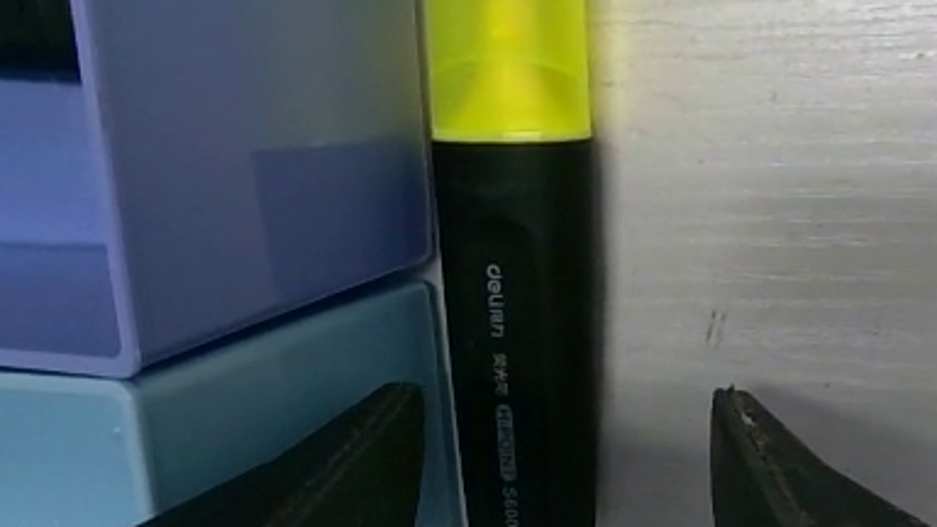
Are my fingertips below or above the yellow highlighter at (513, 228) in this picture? below
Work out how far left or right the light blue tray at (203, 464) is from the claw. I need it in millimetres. 44 mm to the left
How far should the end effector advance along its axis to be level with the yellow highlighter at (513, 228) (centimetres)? 2.3 cm
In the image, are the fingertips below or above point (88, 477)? above
